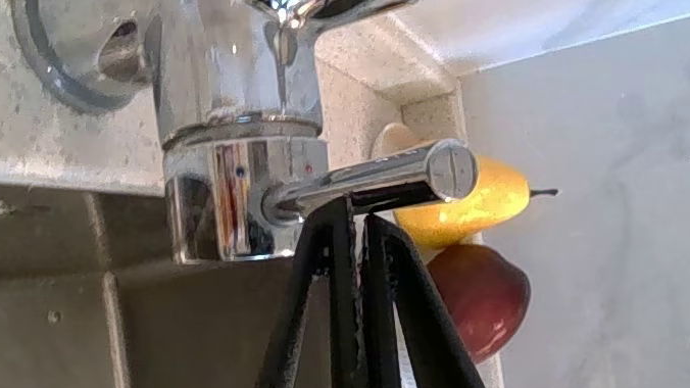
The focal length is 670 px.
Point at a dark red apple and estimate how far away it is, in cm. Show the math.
Pixel: (482, 284)
Endpoints: (463, 244), (509, 338)
Size in the image = sqrt((509 - 463)^2 + (338 - 244)^2) = 105 px
Actual size ≈ 7.3 cm
Distance = focal length * actual size / size in the image = 670 * 7.3 / 105 = 46.6 cm
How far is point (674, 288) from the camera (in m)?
0.486
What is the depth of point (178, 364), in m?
0.528
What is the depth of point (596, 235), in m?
0.511
